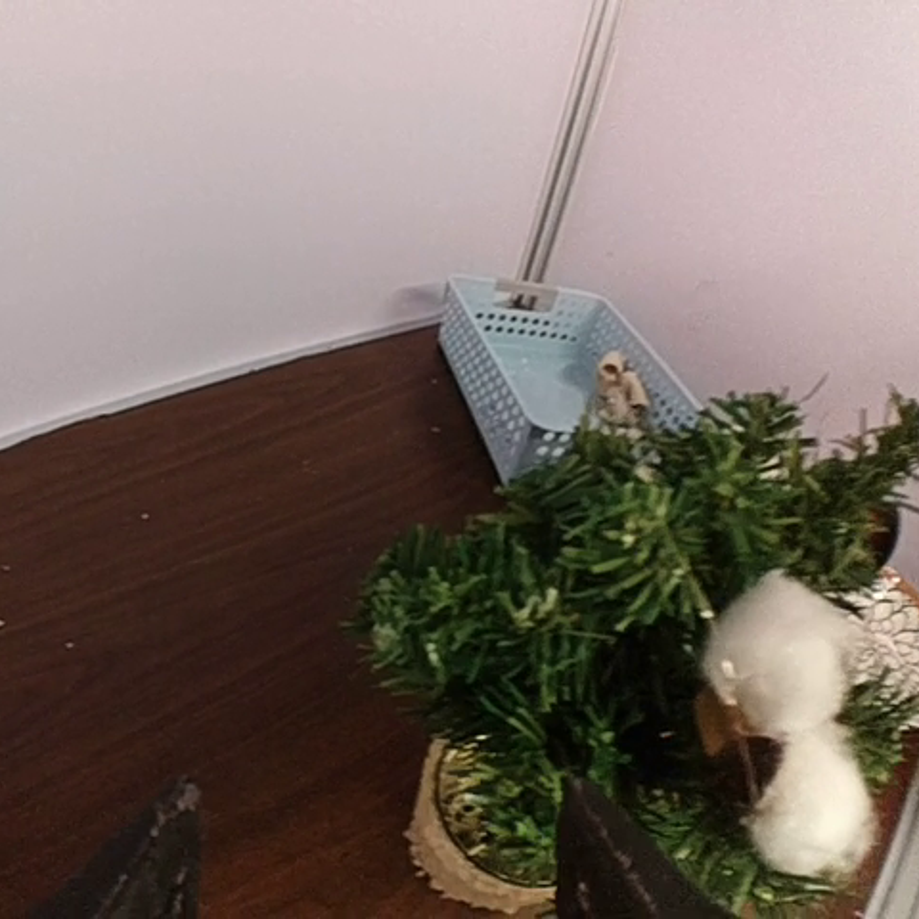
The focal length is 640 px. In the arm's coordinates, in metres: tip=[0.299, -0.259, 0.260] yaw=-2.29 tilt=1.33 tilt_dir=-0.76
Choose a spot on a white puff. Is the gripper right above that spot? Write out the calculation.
White puff: at (810, 824)
Spot straight below the gripper: below the picture
Error right in the picture ≈ 0.100 m
Error up in the picture ≈ -0.002 m
Picture right, in the arm's axes = (cos(yaw), sin(yaw)) = (cos(-2.29), sin(-2.29)) = (-0.659, -0.752)
Picture up, in the arm's axes = (-sin(yaw), cos(yaw)) = (0.752, -0.659)
Move = error right × picture right + error up × picture up = 0.100 × (-0.659, -0.752) + (-0.002) × (0.752, -0.659) = (-0.067, -0.074) m
New position = tip + move = (0.299, -0.259) + (-0.067, -0.074) = (0.232, -0.333) m
Distance to move = √((-0.067)² + (-0.074)²) = 0.100 m
Lined up (within 0.02 m)? 0.100 ≥ 0.02, so no
